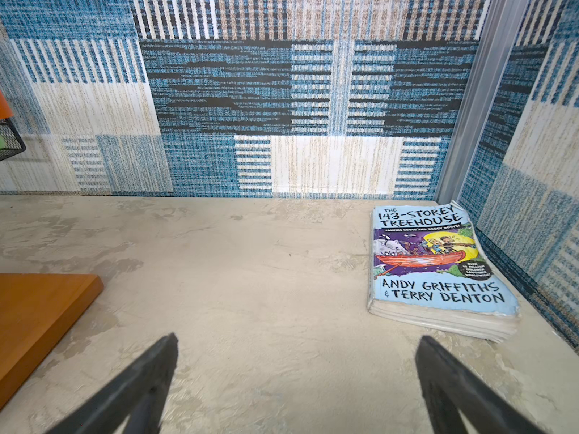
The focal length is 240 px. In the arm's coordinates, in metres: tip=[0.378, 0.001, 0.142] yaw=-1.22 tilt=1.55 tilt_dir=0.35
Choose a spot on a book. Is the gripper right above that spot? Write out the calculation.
Book: at (434, 263)
Where the gripper would land: below the image
Gap right in the image ≈ 0.160 m
Gap up in the image ≈ 0.169 m
Image right, in the arm's axes = (cos(yaw), sin(yaw)) = (cos(-1.22), sin(-1.22)) = (0.344, -0.939)
Image up, in the arm's axes = (-sin(yaw), cos(yaw)) = (0.939, 0.344)
Move = gap right · image right + gap up · image up = 0.160 · (0.344, -0.939) + 0.169 · (0.939, 0.344) = (0.214, -0.092) m
Target = tip + move = (0.378, 0.001) + (0.214, -0.092) = (0.592, -0.091) m
Distance to move = √(0.214² + (-0.092)²) = 0.233 m
Lined up (within 0.02 m)? 0.233 ≥ 0.02, so no
